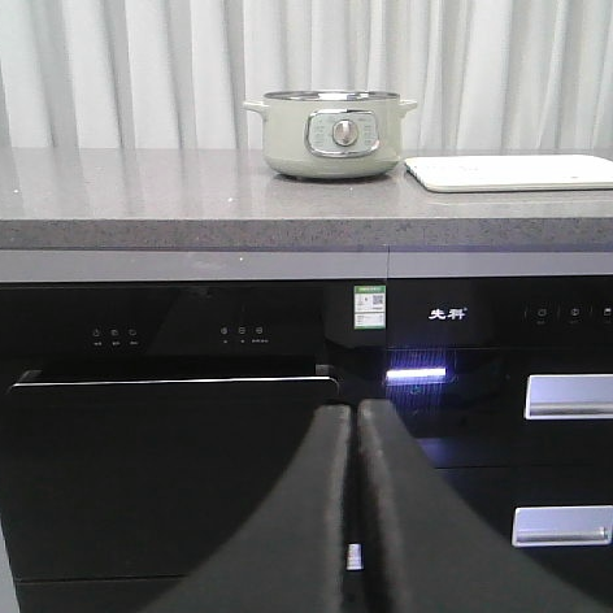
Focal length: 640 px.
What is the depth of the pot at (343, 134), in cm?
107.6
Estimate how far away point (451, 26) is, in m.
1.37
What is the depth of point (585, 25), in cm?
138.9
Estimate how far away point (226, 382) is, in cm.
90.6
